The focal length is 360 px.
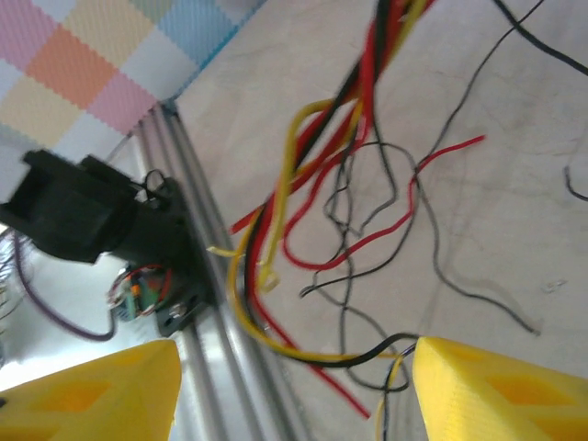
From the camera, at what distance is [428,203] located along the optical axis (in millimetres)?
243

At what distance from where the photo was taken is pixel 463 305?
20.5 cm

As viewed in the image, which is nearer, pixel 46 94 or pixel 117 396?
pixel 117 396

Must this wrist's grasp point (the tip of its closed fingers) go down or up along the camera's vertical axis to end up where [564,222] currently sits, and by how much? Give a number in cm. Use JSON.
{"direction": "up", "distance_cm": 3.5}

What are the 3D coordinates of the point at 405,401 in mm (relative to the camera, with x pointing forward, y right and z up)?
(200, 65, -100)

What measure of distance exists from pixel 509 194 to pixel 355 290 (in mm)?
113

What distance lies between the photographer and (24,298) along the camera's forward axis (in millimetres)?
589

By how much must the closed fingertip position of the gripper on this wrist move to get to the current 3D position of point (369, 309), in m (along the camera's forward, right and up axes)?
(0.144, 0.051, -0.022)

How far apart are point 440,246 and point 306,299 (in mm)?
102

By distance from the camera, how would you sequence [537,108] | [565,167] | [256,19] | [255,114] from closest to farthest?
[565,167]
[537,108]
[255,114]
[256,19]

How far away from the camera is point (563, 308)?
0.583 feet

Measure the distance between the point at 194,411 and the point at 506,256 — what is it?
0.251 metres

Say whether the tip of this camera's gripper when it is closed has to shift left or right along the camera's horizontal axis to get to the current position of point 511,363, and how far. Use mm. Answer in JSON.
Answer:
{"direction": "right", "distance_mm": 44}

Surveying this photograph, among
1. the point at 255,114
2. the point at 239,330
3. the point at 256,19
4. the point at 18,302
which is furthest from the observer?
the point at 18,302

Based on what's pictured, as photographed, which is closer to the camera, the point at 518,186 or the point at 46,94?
the point at 518,186

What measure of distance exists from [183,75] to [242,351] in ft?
1.578

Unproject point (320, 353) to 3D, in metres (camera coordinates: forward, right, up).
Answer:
(0.244, 0.021, -0.089)

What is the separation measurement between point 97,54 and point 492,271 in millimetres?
575

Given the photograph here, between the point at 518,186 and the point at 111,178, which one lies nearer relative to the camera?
the point at 518,186

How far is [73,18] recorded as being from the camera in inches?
19.07

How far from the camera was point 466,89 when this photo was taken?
0.262m

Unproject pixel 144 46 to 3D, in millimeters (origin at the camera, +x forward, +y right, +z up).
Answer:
(540, -218, 264)

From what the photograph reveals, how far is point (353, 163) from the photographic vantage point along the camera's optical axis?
296 millimetres

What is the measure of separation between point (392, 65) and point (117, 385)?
1.064 feet

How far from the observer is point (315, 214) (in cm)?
29.7

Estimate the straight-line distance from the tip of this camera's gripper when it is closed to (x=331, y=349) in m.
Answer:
0.159

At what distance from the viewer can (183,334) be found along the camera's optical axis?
0.331 meters
